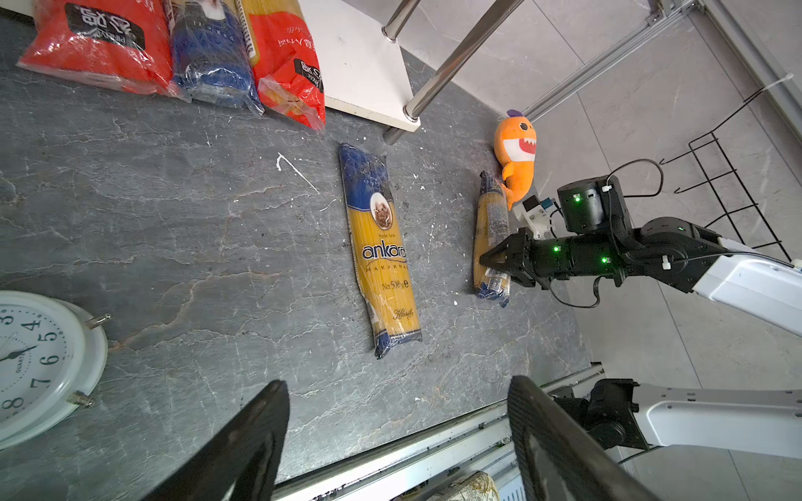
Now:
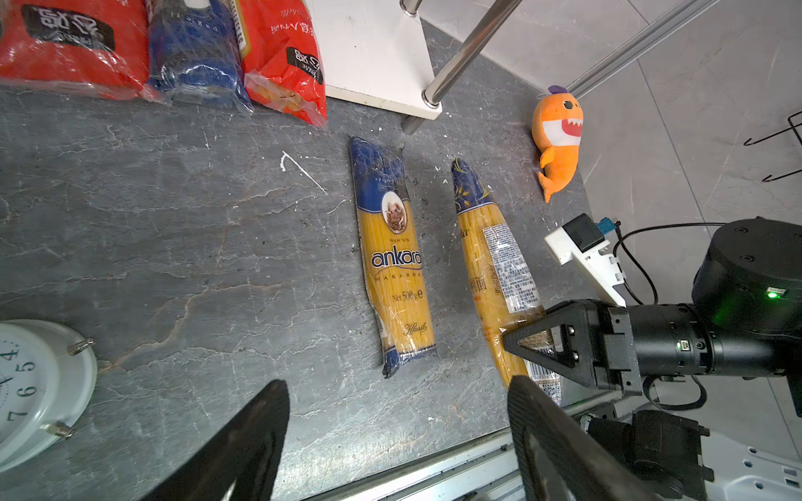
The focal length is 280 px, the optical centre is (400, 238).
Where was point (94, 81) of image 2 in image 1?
[122, 75]
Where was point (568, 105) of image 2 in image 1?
[524, 127]
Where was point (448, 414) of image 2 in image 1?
[433, 395]
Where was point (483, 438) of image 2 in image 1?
[463, 416]
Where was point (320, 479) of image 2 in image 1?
[320, 454]
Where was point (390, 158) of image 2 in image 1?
[376, 163]
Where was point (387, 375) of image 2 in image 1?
[379, 356]
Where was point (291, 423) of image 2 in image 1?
[292, 402]
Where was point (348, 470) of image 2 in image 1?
[345, 446]
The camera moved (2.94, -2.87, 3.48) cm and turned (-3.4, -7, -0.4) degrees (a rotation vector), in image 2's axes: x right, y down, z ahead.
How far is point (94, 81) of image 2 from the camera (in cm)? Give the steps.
Same point in image 1: (122, 75)
Lens distortion: small, but non-square pixels can throw off triangulation
Estimated depth: about 19.5 cm
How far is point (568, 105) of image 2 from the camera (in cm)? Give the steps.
Same point in image 1: (524, 127)
Lens distortion: small, but non-square pixels can throw off triangulation
Estimated depth: about 60.0 cm
